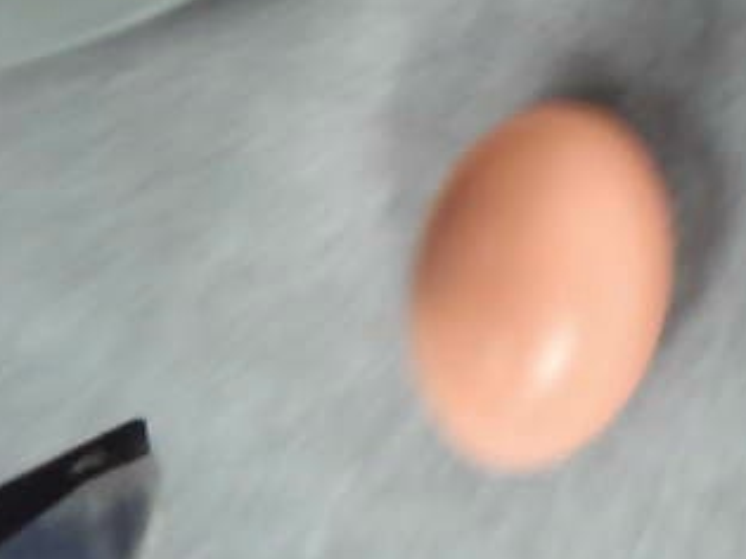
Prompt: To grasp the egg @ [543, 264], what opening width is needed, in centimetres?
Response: Around 4.2 centimetres.

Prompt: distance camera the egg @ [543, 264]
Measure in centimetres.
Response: Around 16.7 centimetres.

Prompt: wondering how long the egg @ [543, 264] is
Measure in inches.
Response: Around 2.4 inches.

